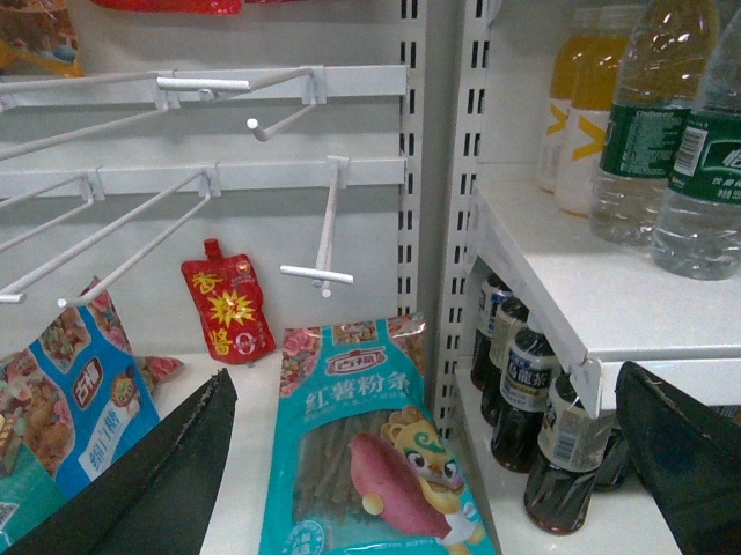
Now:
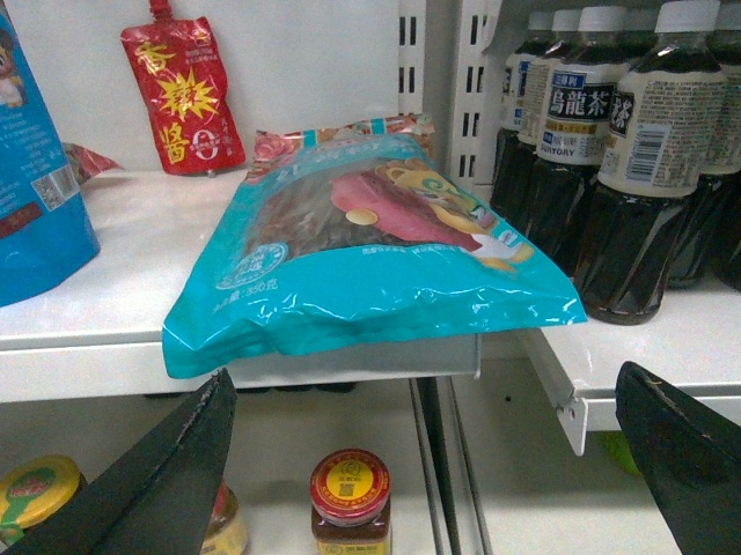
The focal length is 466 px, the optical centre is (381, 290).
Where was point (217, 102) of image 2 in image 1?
[254, 311]
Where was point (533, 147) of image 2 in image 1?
[499, 373]
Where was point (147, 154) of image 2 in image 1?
[197, 341]
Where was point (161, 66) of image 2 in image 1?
[211, 287]
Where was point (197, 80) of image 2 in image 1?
[239, 295]
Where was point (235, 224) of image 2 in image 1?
[281, 465]
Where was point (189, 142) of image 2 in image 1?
[232, 342]
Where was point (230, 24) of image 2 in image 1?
[266, 257]
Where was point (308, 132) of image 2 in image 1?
[326, 330]
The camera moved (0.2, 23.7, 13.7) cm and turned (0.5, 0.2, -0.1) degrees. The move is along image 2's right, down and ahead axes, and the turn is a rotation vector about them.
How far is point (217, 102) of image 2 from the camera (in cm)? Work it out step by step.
Same point in image 1: (254, 311)
Lens distortion: small
Corrected for the turn = (254, 311) rotated by (-0.5, -0.2, 0.1) degrees = (252, 315)
Parallax in y = 315 - 102 = 213 px
Pixels from centre = 315 - 290 = 25 px
Depth = (focal length * move down - pixels from centre * move ahead) / parallax = (466 * 23.7 - 25 * 13.7) / 213 = (11044.2 - 342.5) / 213 = 10701.7 / 213 = 50.2 cm
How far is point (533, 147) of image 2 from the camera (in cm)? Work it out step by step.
Same point in image 1: (499, 373)
Lens distortion: small
Corrected for the turn = (499, 373) rotated by (-0.5, -0.2, 0.1) degrees = (497, 377)
Parallax in y = 377 - 147 = 230 px
Pixels from centre = 377 - 290 = 87 px
Depth = (focal length * move down - pixels from centre * move ahead) / parallax = (466 * 23.7 - 87 * 13.7) / 230 = (11044.2 - 1191.9) / 230 = 9852.3 / 230 = 42.8 cm
